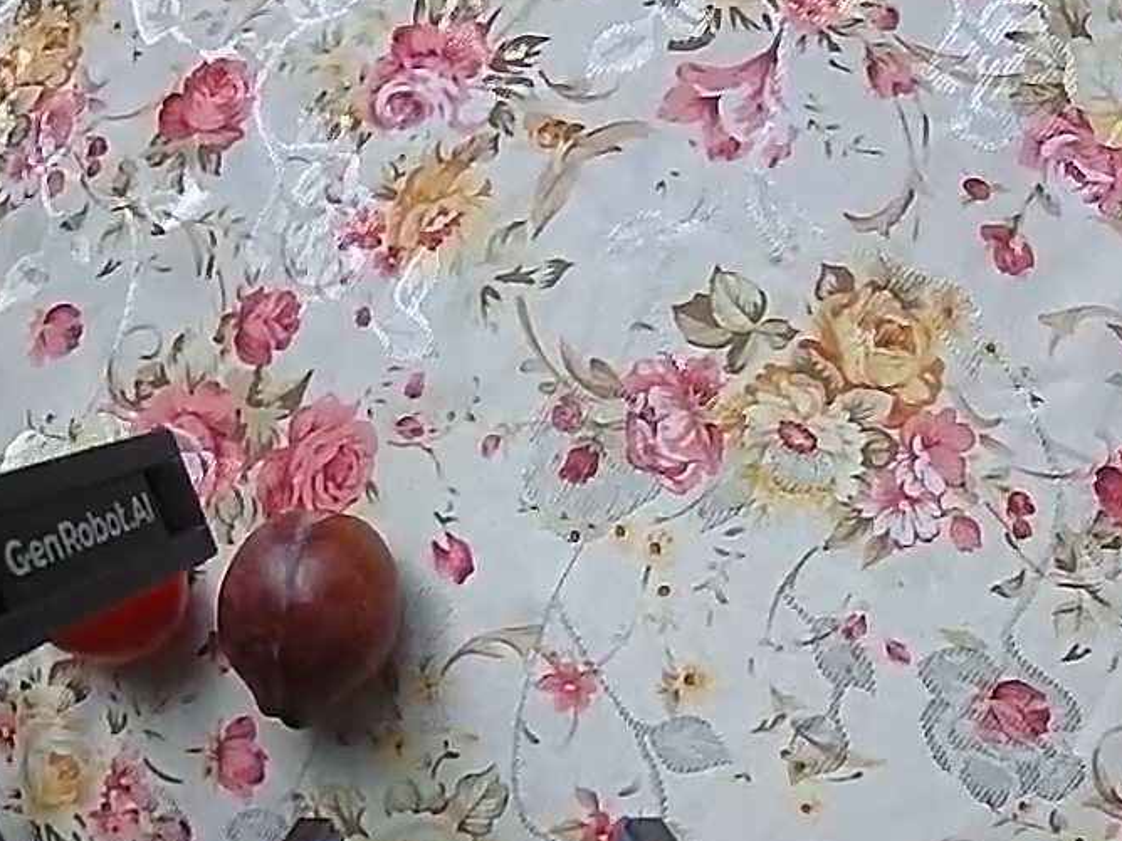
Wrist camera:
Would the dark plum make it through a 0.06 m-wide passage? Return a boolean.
true
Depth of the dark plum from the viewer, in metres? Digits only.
0.225
